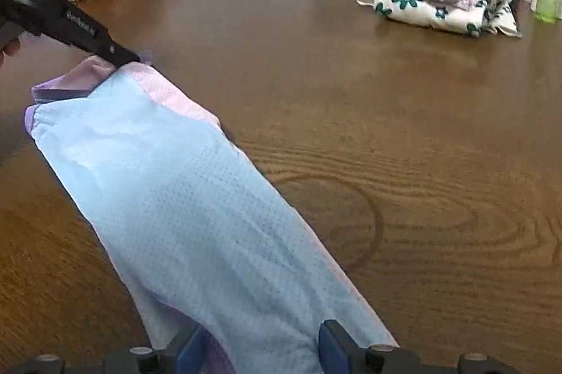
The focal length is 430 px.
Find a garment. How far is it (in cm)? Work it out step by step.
Pixel: (204, 242)
Edges: (138, 310), (303, 221)
Apparent size = sqrt((303 - 138)^2 + (310 - 221)^2) = 187 px
Physical size: about 8.8 cm
Depth = focal length * physical size / apparent size = 430 * 8.8 / 187 = 20.2 cm
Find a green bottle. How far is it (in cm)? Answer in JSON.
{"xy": [549, 1], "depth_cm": 41.0}
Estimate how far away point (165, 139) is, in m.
0.256
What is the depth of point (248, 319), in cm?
15.9
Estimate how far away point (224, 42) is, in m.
0.425
